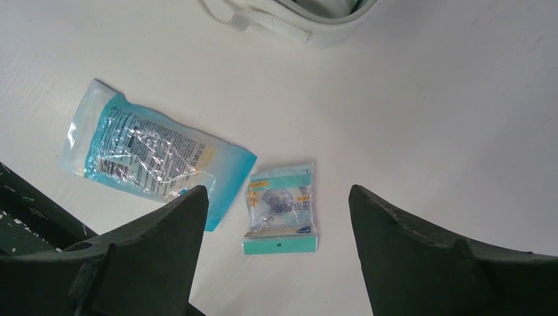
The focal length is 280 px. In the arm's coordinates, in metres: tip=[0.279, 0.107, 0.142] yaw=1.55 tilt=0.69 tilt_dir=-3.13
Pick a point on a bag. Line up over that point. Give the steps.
Bag: at (318, 31)
Going straight down, the gripper lands at: (282, 148)
Error right in the picture ≈ 0.026 m
Error up in the picture ≈ 0.095 m
Picture right, in the arm's axes = (cos(yaw), sin(yaw)) = (cos(1.55), sin(1.55)) = (0.021, 1.000)
Picture up, in the arm's axes = (-sin(yaw), cos(yaw)) = (-1.000, 0.021)
Move = error right × picture right + error up × picture up = 0.026 × (0.021, 1.000) + 0.095 × (-1.000, 0.021) = (-0.094, 0.028) m
Target = tip + move = (0.279, 0.107) + (-0.094, 0.028) = (0.185, 0.135) m
Distance to move = √((-0.094)² + 0.028²) = 0.098 m
Lined up before moving (within 0.02 m)? 0.098 ≥ 0.02, so no
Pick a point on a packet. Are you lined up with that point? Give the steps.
Packet: at (132, 151)
Going straight down, the gripper lands at: (282, 148)
Error right in the picture ≈ -0.142 m
Error up in the picture ≈ 0.000 m
Picture right, in the arm's axes = (cos(yaw), sin(yaw)) = (cos(1.55), sin(1.55)) = (0.021, 1.000)
Picture up, in the arm's axes = (-sin(yaw), cos(yaw)) = (-1.000, 0.021)
Move = error right × picture right + error up × picture up = -0.142 × (0.021, 1.000) + 0.000 × (-1.000, 0.021) = (-0.003, -0.142) m
Target = tip + move = (0.279, 0.107) + (-0.003, -0.142) = (0.276, -0.035) m
Distance to move = √((-0.003)² + (-0.142)²) = 0.142 m
Lined up (within 0.02 m)? 0.142 ≥ 0.02, so no
